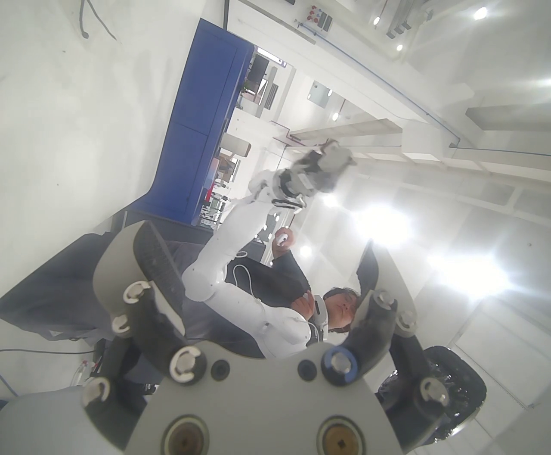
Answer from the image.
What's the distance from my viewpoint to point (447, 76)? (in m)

3.85 m

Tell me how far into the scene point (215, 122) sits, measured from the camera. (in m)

0.67 m

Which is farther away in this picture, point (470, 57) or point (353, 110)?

point (353, 110)

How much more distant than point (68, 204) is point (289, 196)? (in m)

0.21 m

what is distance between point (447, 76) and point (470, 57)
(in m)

0.51 m

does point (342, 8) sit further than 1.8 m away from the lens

yes

